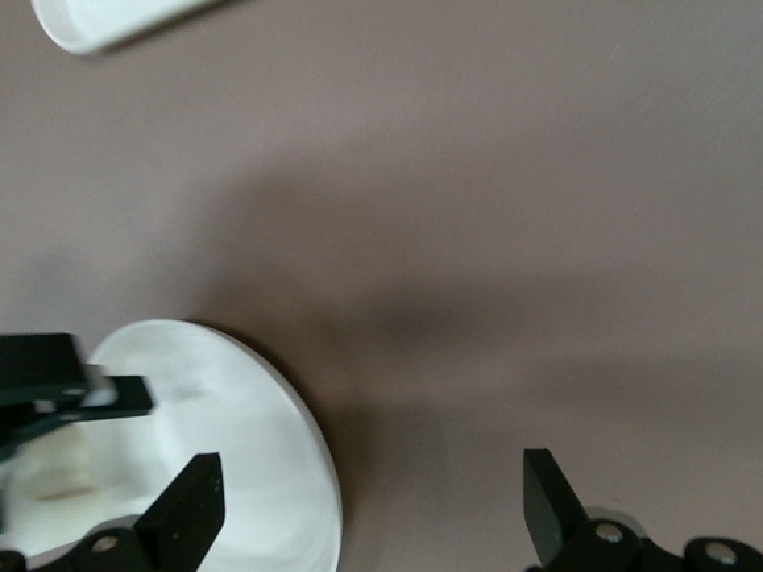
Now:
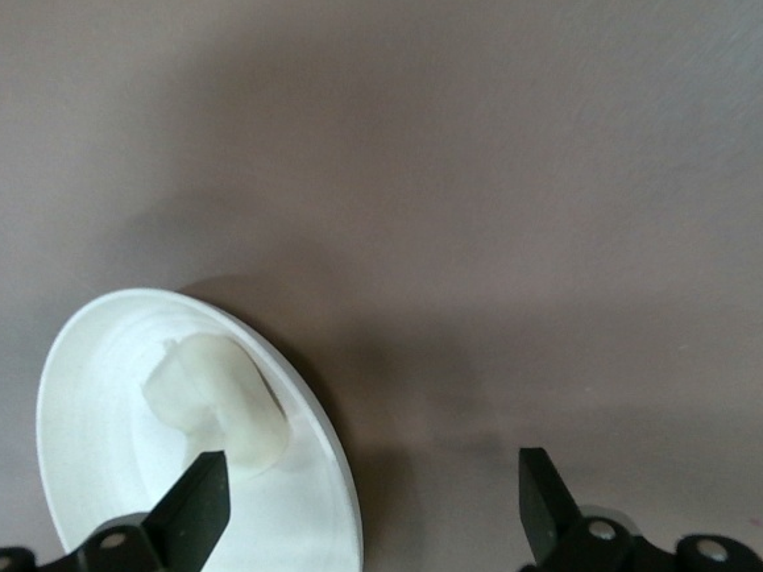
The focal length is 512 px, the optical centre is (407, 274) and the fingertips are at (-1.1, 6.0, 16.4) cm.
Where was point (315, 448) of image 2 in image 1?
[305, 445]
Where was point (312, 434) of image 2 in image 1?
[303, 434]
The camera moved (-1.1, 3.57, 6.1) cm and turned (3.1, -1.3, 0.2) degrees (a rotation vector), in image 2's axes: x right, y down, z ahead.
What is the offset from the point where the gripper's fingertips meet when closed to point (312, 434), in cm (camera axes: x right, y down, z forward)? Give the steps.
In image 1: (303, 434)
Lens distortion: small
With the camera's turn undone = (303, 434) rotated by (-3.1, 1.3, -0.2) degrees = (314, 465)
Disparity in y = 465 - 434 = 31 px
Pixels from centre = 465 - 274 = 191 px
Depth = (focal length * move down - pixels from centre * move ahead) / disparity = (512 * 3.57 - 191 * 6.1) / 31 = (1827.84 - 1165.1) / 31 = 662.74 / 31 = 21.4 cm
Right of the camera = (x - centre x) * depth / focal length = (312 - 407) * 21.4 / 512 = -4.0 cm
Down from the camera = (y - centre y) * depth / focal length = (434 - 274) * 21.4 / 512 = 6.7 cm
Offset = (right, down, depth) - fingertips = (-4.0, 6.7, 21.4) - (-1.1, 6.0, 16.4) = (-2.9, 0.7, 5.0) cm
Between the fingers? no
